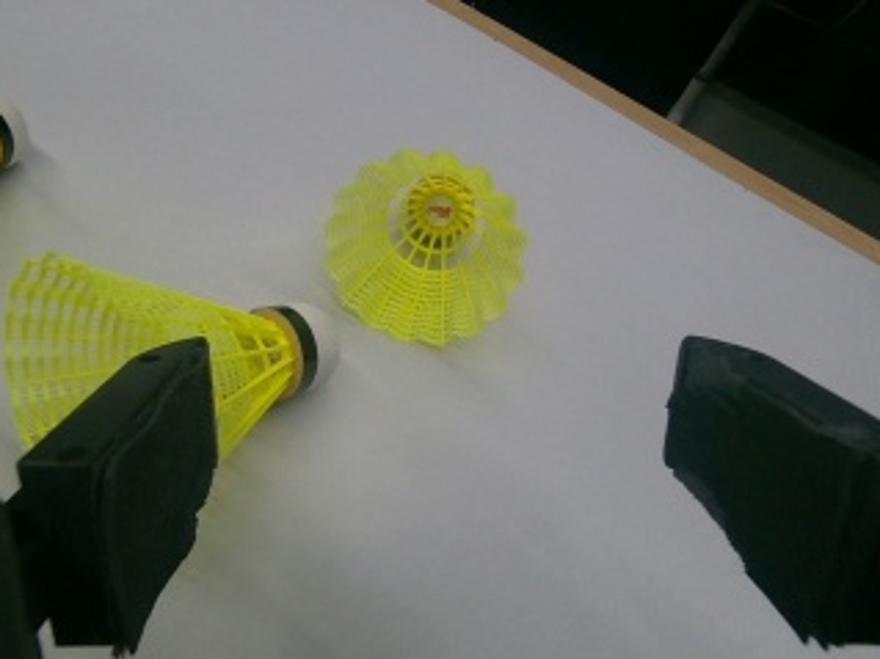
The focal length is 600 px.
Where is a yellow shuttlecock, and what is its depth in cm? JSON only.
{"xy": [426, 241], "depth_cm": 23.8}
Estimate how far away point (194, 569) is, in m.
0.140
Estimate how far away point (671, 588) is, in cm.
17.2
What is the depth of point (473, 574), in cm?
15.8
